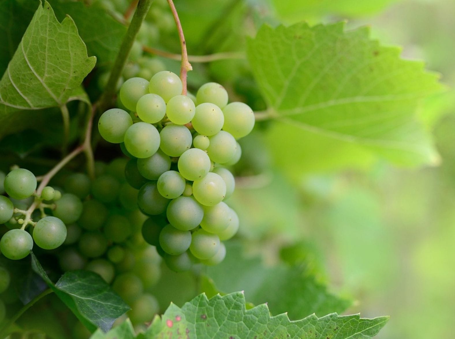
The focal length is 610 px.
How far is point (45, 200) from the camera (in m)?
0.242
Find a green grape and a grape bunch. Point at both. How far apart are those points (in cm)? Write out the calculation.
Green grape: pixel (184, 213), depth ≈ 22.9 cm
Grape bunch: pixel (181, 164), depth ≈ 22.9 cm
Difference across the image ≈ 1.8 cm
Depth difference = 22.9 − 22.9 = 0.0 cm
Total distance = √(difference across the image² + depth difference²) = √(1.8² + 0.0²) = 1.8 cm
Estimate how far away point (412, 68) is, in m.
0.306
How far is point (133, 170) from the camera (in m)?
0.240
